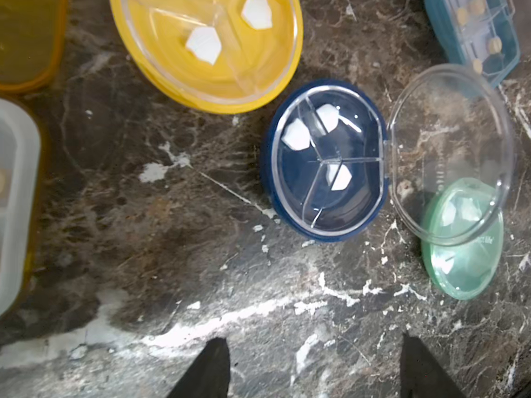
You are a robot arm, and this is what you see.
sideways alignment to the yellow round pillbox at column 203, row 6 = Left by 0.05 m.
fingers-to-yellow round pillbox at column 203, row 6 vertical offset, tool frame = Up by 0.09 m.
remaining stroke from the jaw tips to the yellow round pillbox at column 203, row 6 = 0.09 m.
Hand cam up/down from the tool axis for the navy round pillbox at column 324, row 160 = Up.
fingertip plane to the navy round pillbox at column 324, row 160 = 0.08 m.
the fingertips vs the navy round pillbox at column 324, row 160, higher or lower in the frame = Lower.
